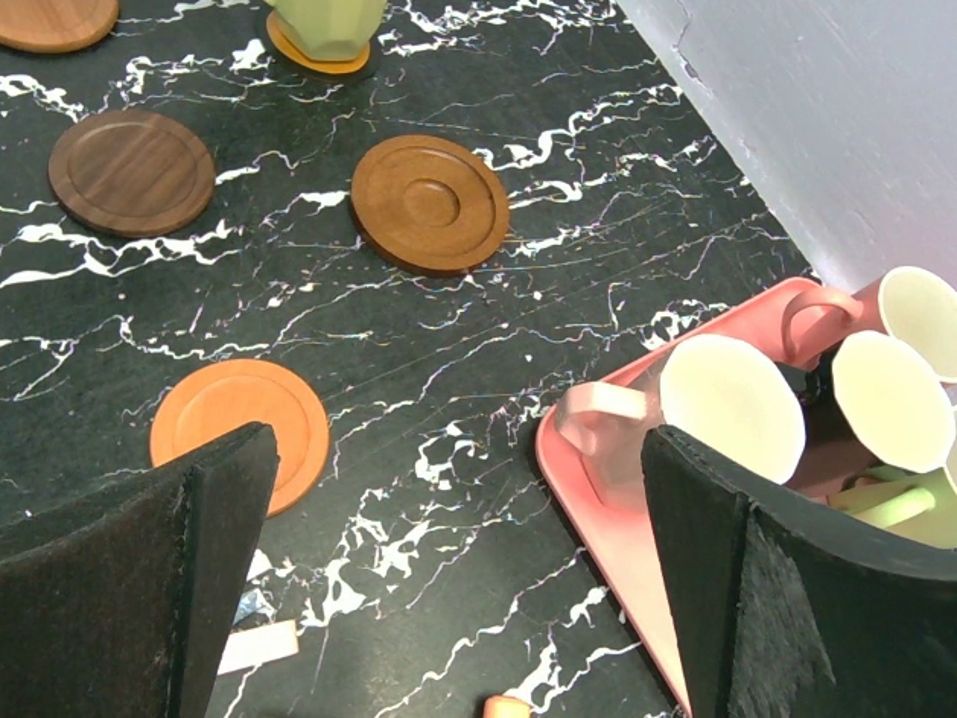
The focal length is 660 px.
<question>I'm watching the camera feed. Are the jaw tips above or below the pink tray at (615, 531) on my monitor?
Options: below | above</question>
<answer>above</answer>
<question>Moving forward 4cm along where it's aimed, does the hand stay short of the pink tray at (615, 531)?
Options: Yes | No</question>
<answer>Yes</answer>
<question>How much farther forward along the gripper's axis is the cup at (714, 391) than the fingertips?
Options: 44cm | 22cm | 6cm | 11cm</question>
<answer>11cm</answer>
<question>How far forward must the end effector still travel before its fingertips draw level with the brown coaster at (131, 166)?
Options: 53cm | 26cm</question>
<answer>26cm</answer>
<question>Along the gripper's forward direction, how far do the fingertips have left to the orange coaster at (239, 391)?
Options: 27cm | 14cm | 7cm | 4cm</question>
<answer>14cm</answer>
